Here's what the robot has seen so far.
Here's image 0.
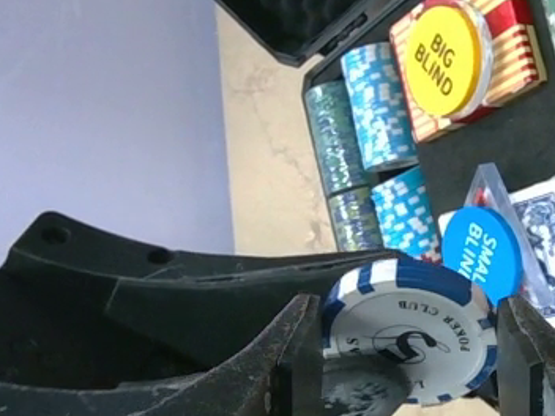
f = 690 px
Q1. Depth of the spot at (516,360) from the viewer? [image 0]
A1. 103mm

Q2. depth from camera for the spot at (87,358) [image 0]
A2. 212mm

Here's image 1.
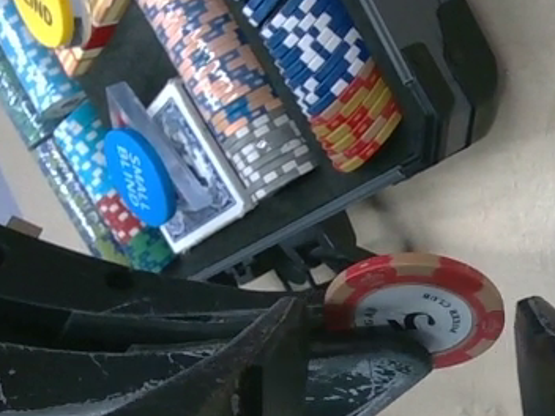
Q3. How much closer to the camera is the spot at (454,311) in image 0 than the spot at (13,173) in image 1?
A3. 601mm

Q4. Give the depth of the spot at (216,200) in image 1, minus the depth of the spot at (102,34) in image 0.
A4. -403mm

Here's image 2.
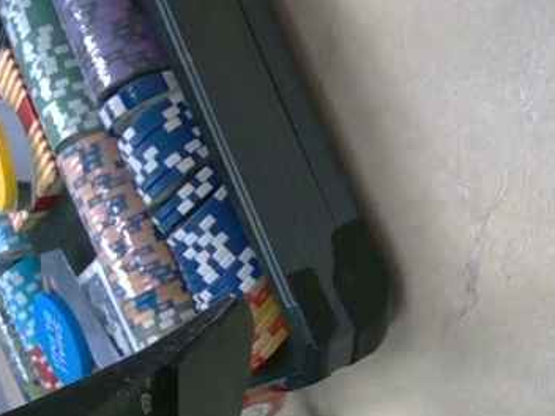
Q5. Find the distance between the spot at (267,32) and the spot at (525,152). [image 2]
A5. 112mm

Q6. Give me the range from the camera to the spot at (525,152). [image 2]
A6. 204mm

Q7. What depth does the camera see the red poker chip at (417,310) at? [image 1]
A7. 146mm

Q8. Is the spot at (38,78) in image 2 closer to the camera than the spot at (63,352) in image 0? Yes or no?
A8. No

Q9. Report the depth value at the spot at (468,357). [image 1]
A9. 150mm

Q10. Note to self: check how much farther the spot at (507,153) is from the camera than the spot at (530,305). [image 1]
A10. 134mm

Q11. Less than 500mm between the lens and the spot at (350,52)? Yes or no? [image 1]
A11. Yes

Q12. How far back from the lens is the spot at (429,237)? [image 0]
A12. 368mm

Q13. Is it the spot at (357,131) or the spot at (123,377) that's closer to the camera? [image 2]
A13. The spot at (123,377)

